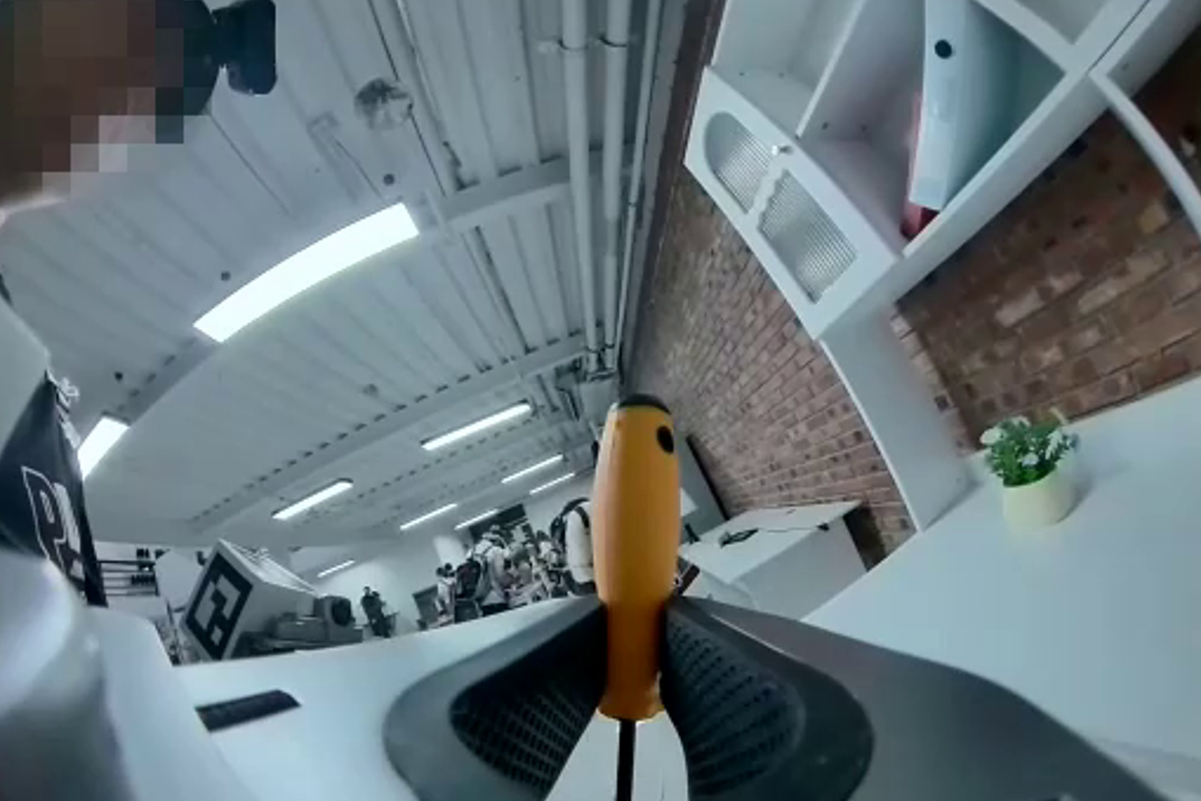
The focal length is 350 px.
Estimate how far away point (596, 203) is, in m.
1.69
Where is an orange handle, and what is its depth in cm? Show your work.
Position in the image: (637, 500)
Endpoints: (594, 558), (674, 558)
Span in pixels = 674 - 594 = 80 px
True span: about 2.4 cm
Depth = focal length * true span / span in pixels = 350 * 2.4 / 80 = 10.5 cm
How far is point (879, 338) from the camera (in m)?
0.78
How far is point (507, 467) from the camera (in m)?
4.16
